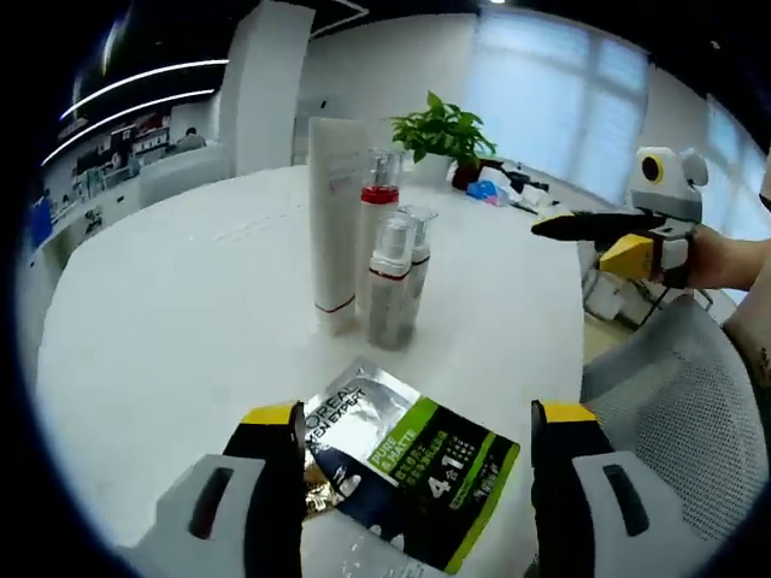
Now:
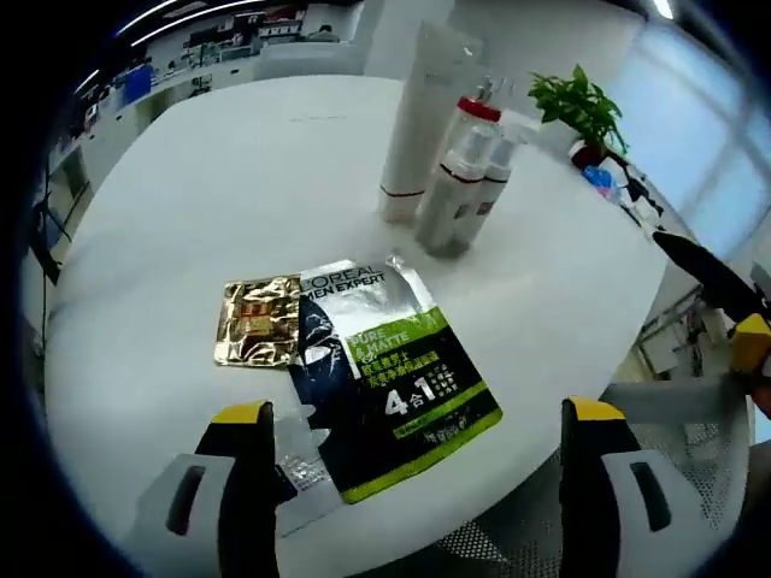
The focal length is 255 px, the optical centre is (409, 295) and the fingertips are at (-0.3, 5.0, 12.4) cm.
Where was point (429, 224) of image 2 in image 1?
[379, 327]
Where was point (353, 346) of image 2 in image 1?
[377, 463]
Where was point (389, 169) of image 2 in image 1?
[321, 287]
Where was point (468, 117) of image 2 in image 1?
[376, 210]
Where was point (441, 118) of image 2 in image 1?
[353, 220]
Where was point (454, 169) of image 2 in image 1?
[387, 270]
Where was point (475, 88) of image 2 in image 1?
[370, 174]
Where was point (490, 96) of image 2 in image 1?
[385, 177]
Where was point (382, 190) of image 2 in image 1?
[319, 309]
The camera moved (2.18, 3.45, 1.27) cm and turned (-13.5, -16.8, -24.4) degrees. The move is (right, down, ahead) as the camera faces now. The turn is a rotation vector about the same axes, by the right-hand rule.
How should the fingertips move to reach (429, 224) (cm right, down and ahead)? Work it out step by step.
Match in image 1: (379, 327)
Lens distortion: small
Corrected for the turn = (379, 327) rotated by (13.5, 16.8, 24.4) degrees = (455, 269)
Parallax in y = 269 - 224 = 45 px
Pixels from centre = 269 - 295 = -26 px
Depth = (focal length · move down - pixels from centre · move ahead) / parallax = (255 · 3.45 - (-26) · 1.27) / 45 = (879.75 - (-33.02)) / 45 = 912.77 / 45 = 20.3 cm
Right of the camera ≈ 1.6 cm
Down from the camera ≈ -5.9 cm
From the fingertips = (right, down, depth) - fingertips = (1.6, -5.9, 20.3) - (-0.3, 5.0, 12.4) = (1.9, -10.9, 7.9) cm
Is that point where the fingertips would close? no
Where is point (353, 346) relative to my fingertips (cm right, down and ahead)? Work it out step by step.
Match in image 1: (377, 463)
Lens distortion: too large to triangulate
Estimated depth ≈ 15.8 cm
Right of the camera = (x - centre x) · depth / focal length = (353 - 409) · 15.8 / 255 = -3.5 cm
Down from the camera = (y - centre y) · depth / focal length = (346 - 295) · 15.8 / 255 = 3.2 cm
From the fingertips = (right, down, depth) - fingertips = (-3.5, 3.2, 15.8) - (-0.3, 5.0, 12.4) = (-3.2, -1.8, 3.4) cm
Is that point where the fingertips would close? no
